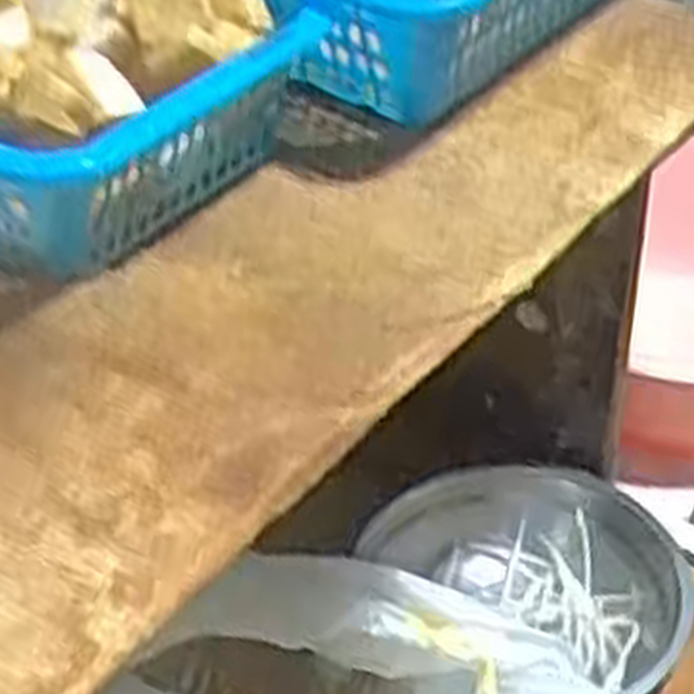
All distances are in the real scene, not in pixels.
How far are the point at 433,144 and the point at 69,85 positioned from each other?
0.143 metres

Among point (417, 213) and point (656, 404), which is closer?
point (417, 213)

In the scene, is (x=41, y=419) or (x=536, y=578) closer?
(x=41, y=419)

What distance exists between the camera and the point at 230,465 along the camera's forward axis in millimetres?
448

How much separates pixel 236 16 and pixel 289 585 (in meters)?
0.252

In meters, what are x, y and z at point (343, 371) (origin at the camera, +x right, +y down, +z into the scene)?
(-0.001, 0.008, 0.477)

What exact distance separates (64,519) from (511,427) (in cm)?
48.9

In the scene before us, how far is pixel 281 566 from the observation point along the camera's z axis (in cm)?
66.8

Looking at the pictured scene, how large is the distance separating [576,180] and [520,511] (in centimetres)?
31.4

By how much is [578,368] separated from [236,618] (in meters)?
0.258

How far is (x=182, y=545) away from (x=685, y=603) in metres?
0.464

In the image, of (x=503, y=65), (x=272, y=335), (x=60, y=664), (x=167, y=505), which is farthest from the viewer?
(x=503, y=65)

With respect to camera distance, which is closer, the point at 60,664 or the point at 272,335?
the point at 60,664

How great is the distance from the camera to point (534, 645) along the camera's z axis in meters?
0.665

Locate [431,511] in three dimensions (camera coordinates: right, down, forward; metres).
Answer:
(0.048, 0.093, 0.852)

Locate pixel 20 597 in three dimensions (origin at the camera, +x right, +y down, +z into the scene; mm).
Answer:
(-88, 68, 413)

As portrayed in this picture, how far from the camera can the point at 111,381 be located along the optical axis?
18.90 inches

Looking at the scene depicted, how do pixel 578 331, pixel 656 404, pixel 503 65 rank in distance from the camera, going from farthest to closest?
pixel 656 404 → pixel 578 331 → pixel 503 65

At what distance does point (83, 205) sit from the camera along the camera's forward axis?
0.491 metres

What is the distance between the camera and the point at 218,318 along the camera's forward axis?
1.643 feet

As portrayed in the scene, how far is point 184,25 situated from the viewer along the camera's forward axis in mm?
538

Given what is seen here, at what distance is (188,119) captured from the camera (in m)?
0.536

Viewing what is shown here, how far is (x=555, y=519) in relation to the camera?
83.8 centimetres
